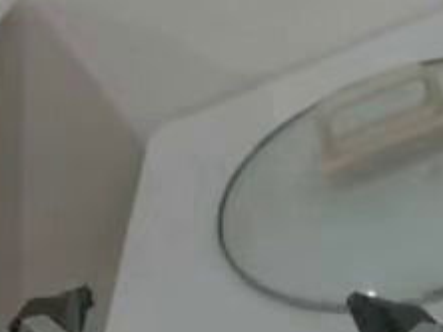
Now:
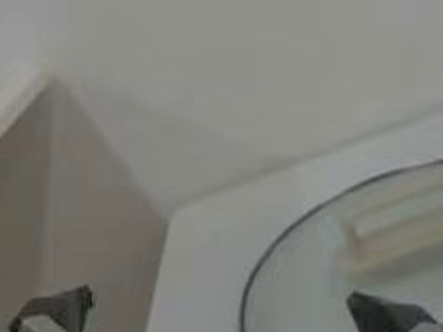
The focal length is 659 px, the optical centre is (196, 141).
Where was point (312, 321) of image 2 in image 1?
[288, 221]
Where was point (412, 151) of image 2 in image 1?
[389, 57]
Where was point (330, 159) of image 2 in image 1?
[307, 71]
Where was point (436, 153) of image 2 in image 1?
[413, 58]
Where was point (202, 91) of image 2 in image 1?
[175, 6]
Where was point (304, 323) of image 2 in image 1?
[280, 224]
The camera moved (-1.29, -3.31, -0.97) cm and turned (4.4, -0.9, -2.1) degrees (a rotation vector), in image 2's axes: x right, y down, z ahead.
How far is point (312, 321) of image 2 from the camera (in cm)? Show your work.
In image 1: (288, 221)
Lens distortion: small
Without the rotation = (288, 221) rotated by (-4.4, 0.9, 2.1) degrees = (296, 277)
Disparity in y = 277 - 321 = -44 px
Pixels from centre = 277 - 141 = 136 px
Depth = (focal length × move down - pixels from centre × move ahead) / disparity = (659 × (-3.31) - 136 × (-0.97)) / (-44) = (-2181.29 - (-131.92)) / (-44) = -2049.37 / (-44) = 46.6 cm
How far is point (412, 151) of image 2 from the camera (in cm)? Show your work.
In image 1: (389, 57)
Lens distortion: small
Without the rotation = (389, 57) rotated by (-4.4, 0.9, 2.1) degrees = (401, 115)
Disparity in y = 115 - 151 = -36 px
Pixels from centre = 115 - 141 = -26 px
Depth = (focal length × move down - pixels from centre × move ahead) / disparity = (659 × (-3.31) - (-26) × (-0.97)) / (-36) = (-2181.29 - 25.22) / (-36) = -2206.51 / (-36) = 61.3 cm
